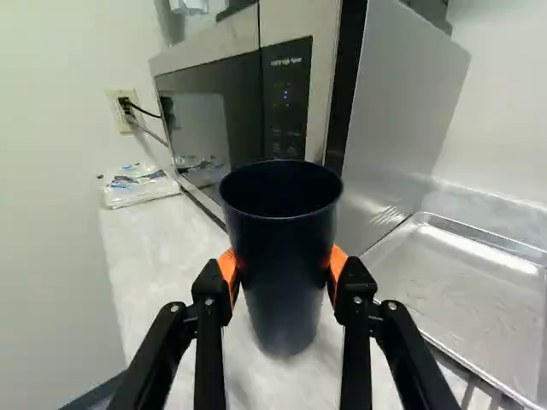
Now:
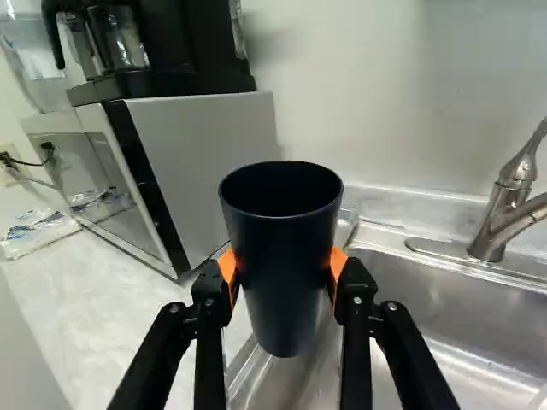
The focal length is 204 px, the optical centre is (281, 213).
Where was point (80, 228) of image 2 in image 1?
[181, 192]
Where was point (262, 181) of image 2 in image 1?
moved
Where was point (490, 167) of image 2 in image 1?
out of view
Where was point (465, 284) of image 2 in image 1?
out of view
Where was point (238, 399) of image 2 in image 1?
out of view
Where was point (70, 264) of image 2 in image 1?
[167, 228]
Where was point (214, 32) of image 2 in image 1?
out of view
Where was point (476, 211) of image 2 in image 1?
out of view
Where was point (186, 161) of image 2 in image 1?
[380, 120]
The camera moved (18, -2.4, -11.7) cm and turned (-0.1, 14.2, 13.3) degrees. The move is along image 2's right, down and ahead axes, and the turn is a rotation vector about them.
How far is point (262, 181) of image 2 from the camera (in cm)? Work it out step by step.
Match in image 1: it moved, so can't triangulate
Depth by eye ≈ 16.1 cm
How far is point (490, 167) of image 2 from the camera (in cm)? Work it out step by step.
Match in image 1: out of view, so can't triangulate
Depth by eye ≈ 41.0 cm
